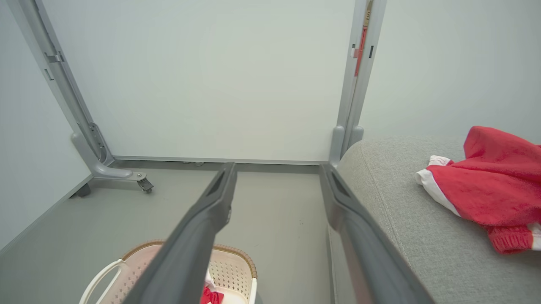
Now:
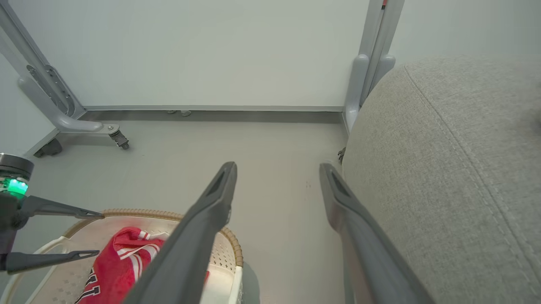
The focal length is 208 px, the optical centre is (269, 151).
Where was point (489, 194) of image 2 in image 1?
[388, 219]
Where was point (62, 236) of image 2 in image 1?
[120, 259]
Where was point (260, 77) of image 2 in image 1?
[263, 138]
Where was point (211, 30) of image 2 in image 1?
[229, 106]
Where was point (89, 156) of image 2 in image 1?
[115, 198]
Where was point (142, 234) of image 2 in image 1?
hidden
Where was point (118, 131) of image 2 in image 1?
[145, 178]
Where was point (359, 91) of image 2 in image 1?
[338, 151]
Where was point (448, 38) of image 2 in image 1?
[399, 115]
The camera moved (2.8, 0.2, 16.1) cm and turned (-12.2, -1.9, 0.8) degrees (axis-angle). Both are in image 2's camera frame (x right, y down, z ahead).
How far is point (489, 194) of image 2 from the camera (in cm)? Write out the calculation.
Match in image 1: (388, 219)
Lens distortion: too large to triangulate
Depth by eye: about 13.3 cm
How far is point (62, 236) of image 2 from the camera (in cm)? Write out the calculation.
Match in image 1: (120, 259)
Lens distortion: too large to triangulate
Depth by eye: about 30.5 cm
